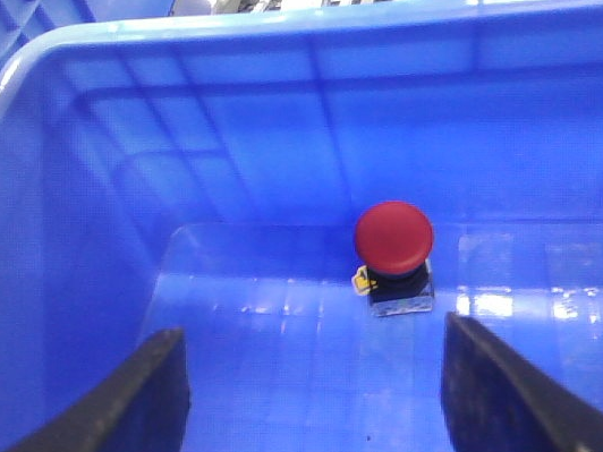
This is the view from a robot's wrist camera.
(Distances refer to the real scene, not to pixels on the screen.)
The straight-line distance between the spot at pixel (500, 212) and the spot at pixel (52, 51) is 247 mm.
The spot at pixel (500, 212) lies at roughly 317 mm from the camera.
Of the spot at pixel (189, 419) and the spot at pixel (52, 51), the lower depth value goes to the spot at pixel (52, 51).
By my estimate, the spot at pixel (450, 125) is 261 mm from the camera.
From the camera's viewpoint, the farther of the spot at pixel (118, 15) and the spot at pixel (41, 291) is the spot at pixel (118, 15).
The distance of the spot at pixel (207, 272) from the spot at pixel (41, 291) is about 113 mm.
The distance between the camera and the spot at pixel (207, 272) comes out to 356 mm.
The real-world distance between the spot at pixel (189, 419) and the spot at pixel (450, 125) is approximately 208 mm.
